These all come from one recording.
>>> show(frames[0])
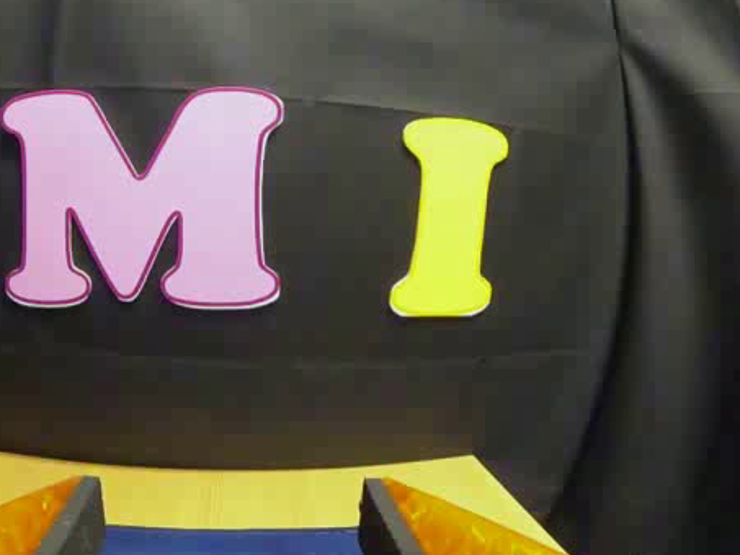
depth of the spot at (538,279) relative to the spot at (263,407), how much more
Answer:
Looks like 10.9 centimeters.
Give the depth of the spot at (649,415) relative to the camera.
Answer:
The depth is 82.1 centimeters.
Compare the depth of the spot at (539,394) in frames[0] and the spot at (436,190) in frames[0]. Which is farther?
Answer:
The spot at (539,394) in frames[0] lies farther out.
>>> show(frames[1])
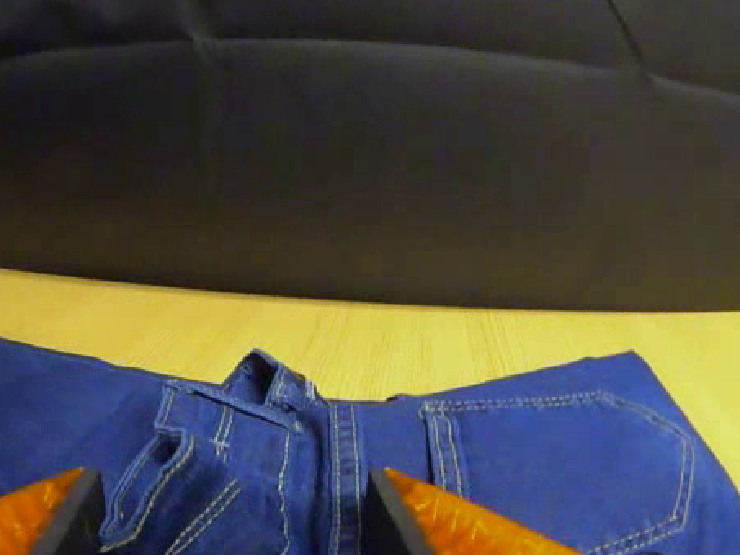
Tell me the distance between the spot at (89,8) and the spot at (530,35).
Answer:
Around 35.4 centimeters, point to point.
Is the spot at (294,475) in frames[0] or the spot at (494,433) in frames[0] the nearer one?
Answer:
Going with the spot at (294,475) in frames[0].
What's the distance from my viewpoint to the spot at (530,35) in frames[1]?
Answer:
Around 34.5 centimeters.
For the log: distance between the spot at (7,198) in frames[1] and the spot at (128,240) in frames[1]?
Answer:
I get 15.3 centimeters.
